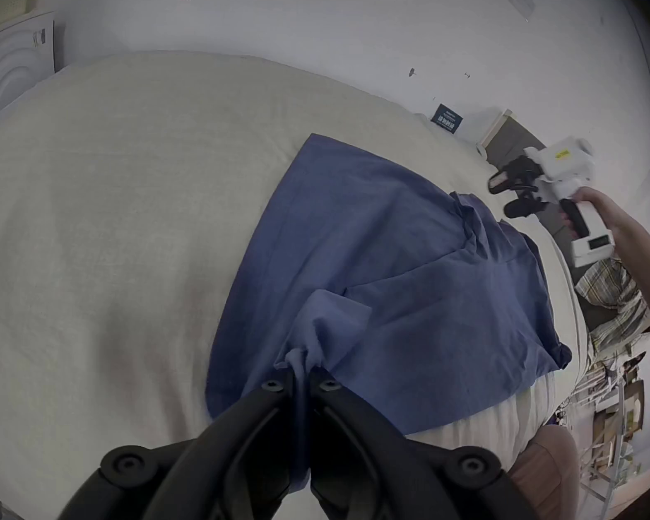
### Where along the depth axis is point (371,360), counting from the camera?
About 0.163 m

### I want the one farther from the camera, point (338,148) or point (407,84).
Point (407,84)

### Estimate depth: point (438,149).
About 0.595 m

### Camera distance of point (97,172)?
About 0.149 m

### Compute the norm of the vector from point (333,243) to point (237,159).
About 0.140 m

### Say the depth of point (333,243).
About 0.203 m

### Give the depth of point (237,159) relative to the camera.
About 0.227 m

